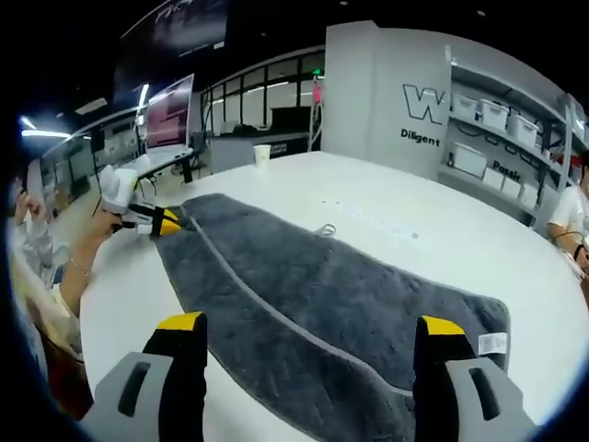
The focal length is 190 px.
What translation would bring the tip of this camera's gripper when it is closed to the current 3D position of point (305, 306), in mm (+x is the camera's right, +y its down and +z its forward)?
(-11, 33, 84)

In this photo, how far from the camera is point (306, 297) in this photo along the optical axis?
0.223 m

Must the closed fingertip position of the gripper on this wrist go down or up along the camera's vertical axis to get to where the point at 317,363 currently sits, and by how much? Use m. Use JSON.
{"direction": "down", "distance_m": 0.069}

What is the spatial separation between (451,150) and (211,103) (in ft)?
22.121

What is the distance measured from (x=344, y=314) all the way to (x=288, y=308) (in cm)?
6.4

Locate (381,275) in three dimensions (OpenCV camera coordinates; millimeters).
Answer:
(109, 66, 257)

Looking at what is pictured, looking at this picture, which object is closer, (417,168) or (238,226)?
(238,226)

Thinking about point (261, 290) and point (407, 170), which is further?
point (407, 170)

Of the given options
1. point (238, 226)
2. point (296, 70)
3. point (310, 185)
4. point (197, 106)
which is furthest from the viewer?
point (197, 106)

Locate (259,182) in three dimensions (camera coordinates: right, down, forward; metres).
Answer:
(-0.138, -0.145, 0.580)

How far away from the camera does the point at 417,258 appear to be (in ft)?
0.965

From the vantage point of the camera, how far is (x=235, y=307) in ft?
0.668

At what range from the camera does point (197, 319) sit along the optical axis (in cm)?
9.0

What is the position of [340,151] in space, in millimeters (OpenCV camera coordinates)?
(494, -1094, 2545)

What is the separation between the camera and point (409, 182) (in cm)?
66.4

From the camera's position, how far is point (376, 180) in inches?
25.70

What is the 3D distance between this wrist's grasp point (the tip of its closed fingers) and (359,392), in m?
0.096

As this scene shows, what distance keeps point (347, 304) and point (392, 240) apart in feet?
0.588

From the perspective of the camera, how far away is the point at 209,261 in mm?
263

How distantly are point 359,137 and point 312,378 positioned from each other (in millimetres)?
2670

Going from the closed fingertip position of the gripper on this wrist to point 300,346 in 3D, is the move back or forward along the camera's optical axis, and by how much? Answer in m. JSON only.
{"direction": "forward", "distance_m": 0.039}

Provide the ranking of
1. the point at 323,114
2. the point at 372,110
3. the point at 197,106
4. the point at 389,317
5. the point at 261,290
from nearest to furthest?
the point at 389,317, the point at 261,290, the point at 372,110, the point at 323,114, the point at 197,106

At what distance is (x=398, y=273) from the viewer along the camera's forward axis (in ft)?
0.853

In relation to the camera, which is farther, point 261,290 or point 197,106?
point 197,106

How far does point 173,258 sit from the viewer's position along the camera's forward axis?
26.5 cm

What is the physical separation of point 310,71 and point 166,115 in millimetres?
3464

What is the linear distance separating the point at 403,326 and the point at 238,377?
7.20 inches
